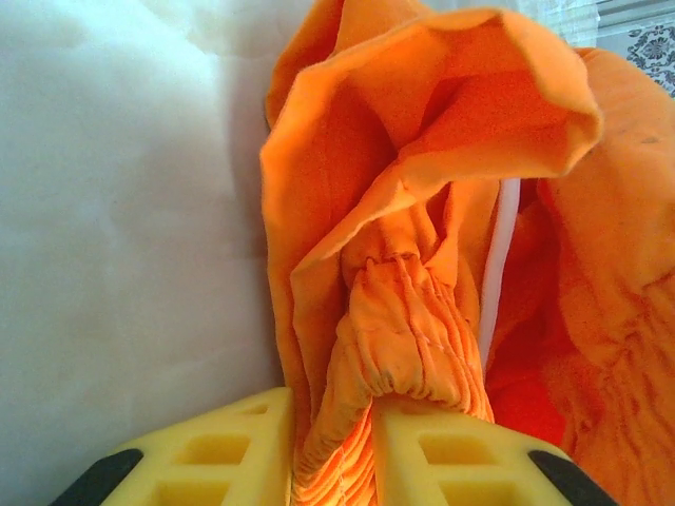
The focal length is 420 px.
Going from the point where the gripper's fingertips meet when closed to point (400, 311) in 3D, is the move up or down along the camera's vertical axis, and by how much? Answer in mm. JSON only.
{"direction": "up", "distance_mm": 23}

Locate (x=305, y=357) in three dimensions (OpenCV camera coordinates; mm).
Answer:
(-6, 22, 91)

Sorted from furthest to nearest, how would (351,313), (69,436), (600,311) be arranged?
(600,311) → (351,313) → (69,436)

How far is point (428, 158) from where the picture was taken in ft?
0.270

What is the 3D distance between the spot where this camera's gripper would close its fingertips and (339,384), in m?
0.017

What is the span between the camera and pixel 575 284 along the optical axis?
0.385ft

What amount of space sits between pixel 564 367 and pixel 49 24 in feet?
0.465

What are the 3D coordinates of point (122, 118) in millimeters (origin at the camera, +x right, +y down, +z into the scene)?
(-34, -22, 67)

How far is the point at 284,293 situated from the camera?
0.090 m

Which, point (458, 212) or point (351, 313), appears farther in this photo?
point (458, 212)

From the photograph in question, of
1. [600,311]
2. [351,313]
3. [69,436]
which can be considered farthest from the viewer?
[600,311]

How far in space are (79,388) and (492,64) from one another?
8.6cm

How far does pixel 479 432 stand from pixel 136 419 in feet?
0.196

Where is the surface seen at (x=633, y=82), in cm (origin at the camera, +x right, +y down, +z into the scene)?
(10.1, -5.8, 13.7)

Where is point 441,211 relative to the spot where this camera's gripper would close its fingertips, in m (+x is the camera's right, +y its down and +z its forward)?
(0.028, -0.046, 0.014)

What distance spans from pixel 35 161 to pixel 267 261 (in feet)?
0.161

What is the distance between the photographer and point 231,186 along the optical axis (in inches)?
3.38

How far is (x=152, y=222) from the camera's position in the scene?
0.238 feet

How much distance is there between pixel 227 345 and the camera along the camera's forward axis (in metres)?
0.088

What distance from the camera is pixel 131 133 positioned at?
6.8 centimetres

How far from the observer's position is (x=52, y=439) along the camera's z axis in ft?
0.204

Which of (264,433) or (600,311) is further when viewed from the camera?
(600,311)

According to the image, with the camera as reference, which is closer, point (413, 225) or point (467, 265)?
point (413, 225)

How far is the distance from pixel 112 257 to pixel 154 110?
0.026 m

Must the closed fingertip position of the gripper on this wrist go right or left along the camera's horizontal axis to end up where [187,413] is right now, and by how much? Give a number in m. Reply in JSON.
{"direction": "left", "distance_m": 0.029}

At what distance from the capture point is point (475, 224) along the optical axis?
0.394ft

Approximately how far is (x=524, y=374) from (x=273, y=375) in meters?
0.082
